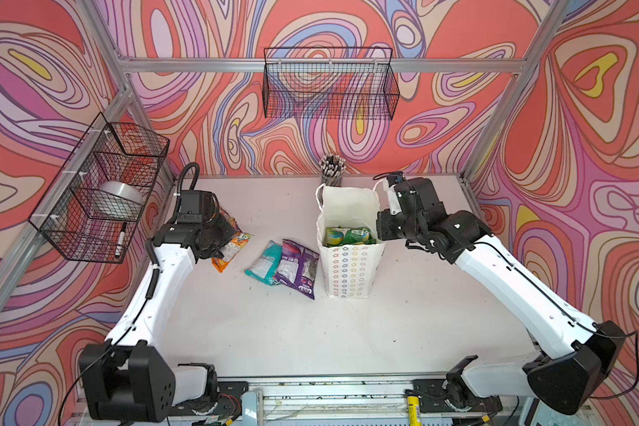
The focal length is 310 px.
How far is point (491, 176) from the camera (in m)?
1.133
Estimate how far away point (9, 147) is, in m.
0.587
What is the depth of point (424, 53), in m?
0.931
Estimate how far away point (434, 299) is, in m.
0.922
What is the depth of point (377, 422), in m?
0.716
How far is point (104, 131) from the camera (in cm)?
81.2
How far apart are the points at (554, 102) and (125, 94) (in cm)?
122.7
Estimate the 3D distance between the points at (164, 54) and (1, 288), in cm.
70.8
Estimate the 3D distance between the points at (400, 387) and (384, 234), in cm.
40.6
